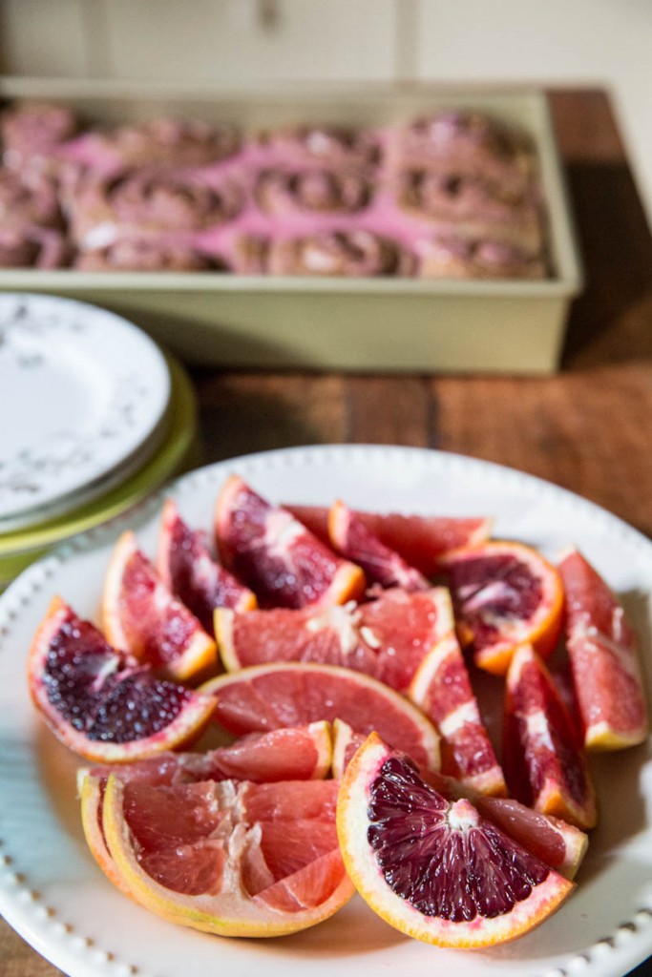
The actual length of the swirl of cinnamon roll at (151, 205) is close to 94 mm.
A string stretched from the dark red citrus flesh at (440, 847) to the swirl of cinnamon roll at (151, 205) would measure 479 mm.
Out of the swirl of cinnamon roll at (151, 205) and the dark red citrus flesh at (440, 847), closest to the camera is the dark red citrus flesh.
